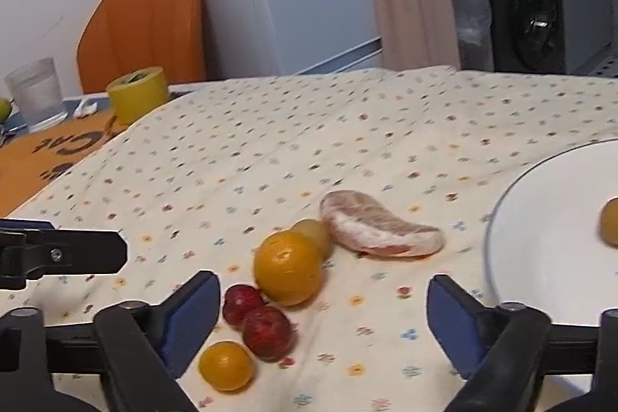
Question: Not the length, the width: how wide is the small orange fruit at (287, 265)?
Answer: Roughly 4 cm

Question: Let me know the depth of the white plate at (546, 257).
Answer: Roughly 24 cm

Question: Tell me how far into the scene the small orange fruit at (287, 265) sits, measured from the camera.
Answer: Roughly 25 cm

Question: Any idea how far the small orange fruit at (287, 265) is from the white plate at (546, 257)?
Answer: Roughly 13 cm

